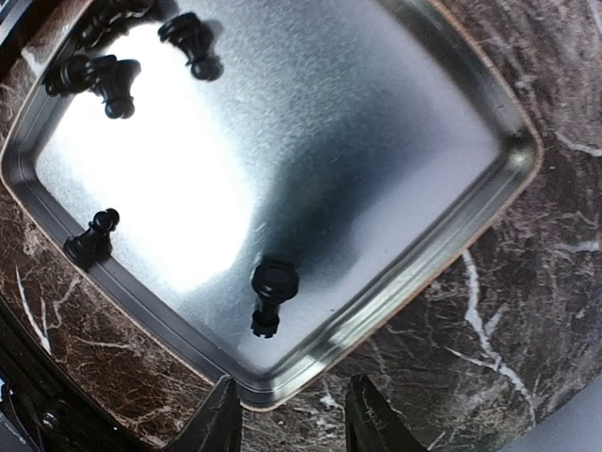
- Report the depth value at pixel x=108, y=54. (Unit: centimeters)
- About 10.1cm
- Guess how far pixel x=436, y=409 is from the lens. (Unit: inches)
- About 6.1in
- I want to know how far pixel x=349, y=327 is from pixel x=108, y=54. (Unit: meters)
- About 0.148m
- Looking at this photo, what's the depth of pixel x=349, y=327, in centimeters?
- About 12.7cm
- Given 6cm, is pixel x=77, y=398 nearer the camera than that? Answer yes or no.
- No
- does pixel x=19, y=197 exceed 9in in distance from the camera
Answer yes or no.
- No
